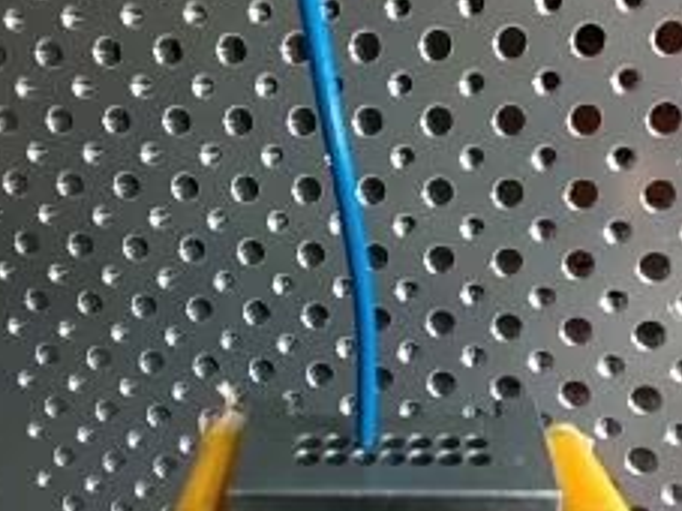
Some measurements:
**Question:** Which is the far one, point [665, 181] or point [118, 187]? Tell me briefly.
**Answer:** point [118, 187]

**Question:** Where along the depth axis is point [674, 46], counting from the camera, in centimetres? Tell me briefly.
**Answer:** About 23.6cm from the camera.

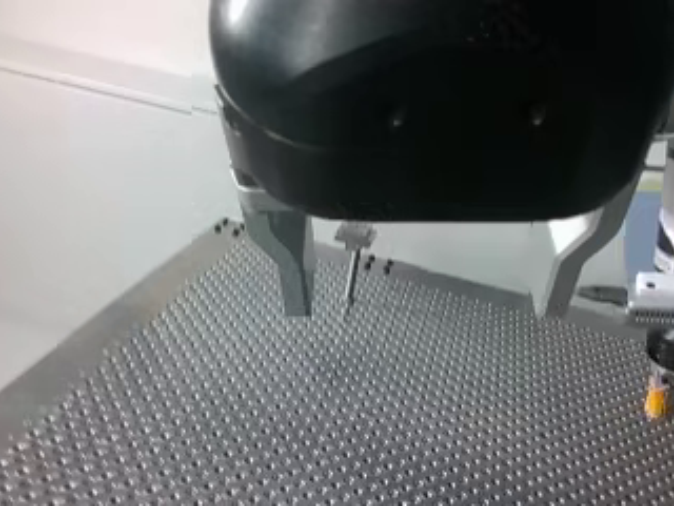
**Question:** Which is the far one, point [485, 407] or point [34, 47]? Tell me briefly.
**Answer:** point [34, 47]

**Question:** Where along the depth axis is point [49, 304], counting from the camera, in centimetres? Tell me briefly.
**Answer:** About 182.9cm from the camera.

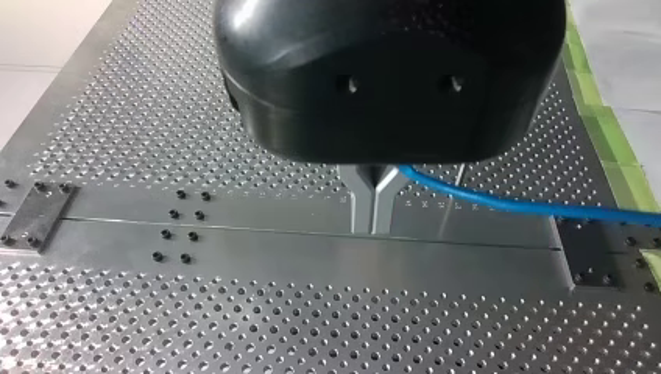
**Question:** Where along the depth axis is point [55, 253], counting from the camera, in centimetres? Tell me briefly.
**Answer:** About 52.2cm from the camera.

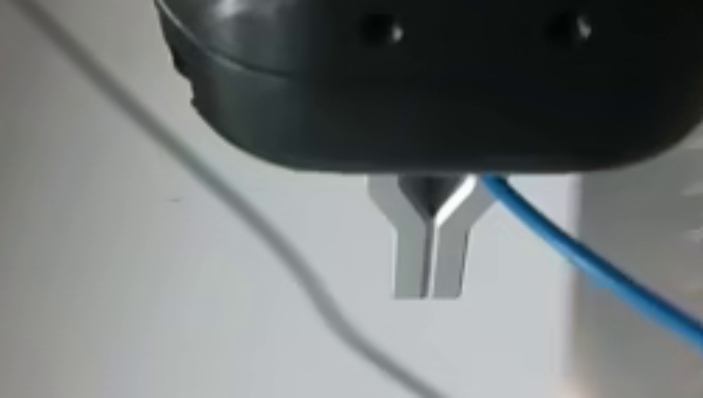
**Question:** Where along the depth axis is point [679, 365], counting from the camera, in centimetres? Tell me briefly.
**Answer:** About 31.8cm from the camera.

